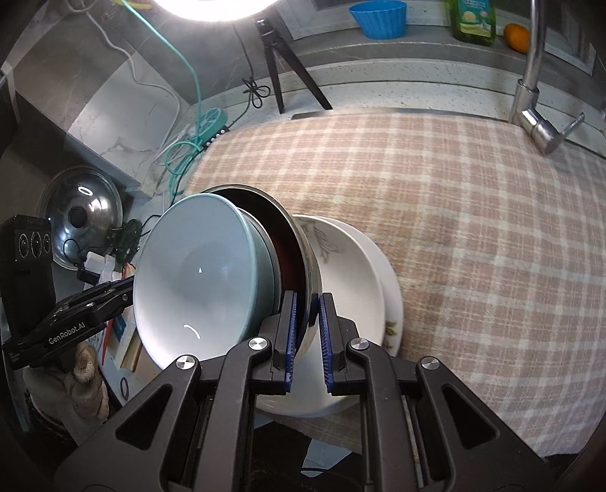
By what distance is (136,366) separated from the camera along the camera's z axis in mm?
346

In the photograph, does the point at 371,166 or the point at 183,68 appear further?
the point at 183,68

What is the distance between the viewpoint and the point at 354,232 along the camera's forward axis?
0.705 ft

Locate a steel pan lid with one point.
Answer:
(81, 216)

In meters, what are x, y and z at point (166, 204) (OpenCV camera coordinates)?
(-0.326, -0.082, 0.481)

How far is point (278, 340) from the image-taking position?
0.082 metres

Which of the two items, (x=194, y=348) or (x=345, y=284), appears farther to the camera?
(x=345, y=284)

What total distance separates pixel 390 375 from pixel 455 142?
29.0cm

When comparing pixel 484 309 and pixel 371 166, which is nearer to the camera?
pixel 484 309

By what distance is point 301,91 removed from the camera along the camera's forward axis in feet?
1.454

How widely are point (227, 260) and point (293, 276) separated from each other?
3.8 centimetres

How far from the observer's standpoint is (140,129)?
18.18 inches

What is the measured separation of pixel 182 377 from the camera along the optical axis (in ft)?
0.188

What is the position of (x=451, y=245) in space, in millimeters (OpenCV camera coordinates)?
(146, 5, 199)

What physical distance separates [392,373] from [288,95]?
0.542 metres

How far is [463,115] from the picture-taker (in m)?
0.265

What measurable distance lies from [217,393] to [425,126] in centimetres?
34.2

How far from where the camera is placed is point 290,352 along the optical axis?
0.250ft
